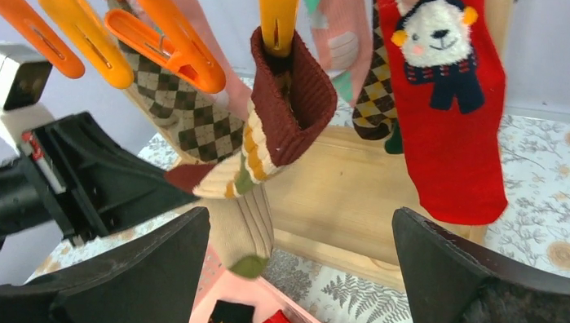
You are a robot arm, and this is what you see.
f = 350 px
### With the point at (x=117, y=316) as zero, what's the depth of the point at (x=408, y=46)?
Approximately 152 mm.

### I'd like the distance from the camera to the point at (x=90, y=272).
Approximately 81 mm.

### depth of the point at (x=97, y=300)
Approximately 70 mm.

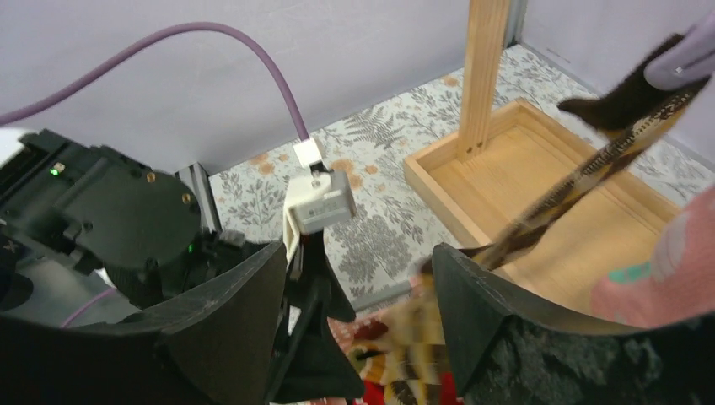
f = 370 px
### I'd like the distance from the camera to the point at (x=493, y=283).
Approximately 98 mm.

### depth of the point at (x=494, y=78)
Approximately 493 mm.

